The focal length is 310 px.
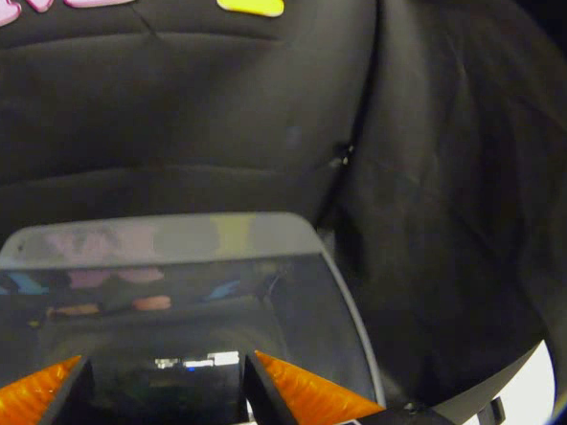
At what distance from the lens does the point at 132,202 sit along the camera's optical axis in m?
0.703

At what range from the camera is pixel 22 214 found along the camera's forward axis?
1.863ft

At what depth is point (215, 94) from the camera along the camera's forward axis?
64.4cm

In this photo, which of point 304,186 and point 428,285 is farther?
point 304,186

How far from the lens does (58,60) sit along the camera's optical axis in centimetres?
43.3

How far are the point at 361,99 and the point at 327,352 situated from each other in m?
0.769

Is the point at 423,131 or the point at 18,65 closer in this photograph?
the point at 18,65

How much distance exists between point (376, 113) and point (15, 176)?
0.919 meters

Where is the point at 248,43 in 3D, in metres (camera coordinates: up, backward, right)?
(0.427, -0.602, -0.038)

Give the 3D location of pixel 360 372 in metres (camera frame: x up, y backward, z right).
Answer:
(-0.161, -0.251, 0.085)

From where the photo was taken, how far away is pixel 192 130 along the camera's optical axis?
66.9cm

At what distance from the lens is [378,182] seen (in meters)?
0.849

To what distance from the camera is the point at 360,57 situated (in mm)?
737

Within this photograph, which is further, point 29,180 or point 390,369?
point 390,369

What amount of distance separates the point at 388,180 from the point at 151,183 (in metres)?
0.615

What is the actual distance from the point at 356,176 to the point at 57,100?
792 mm

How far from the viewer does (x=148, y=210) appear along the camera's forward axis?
738 mm
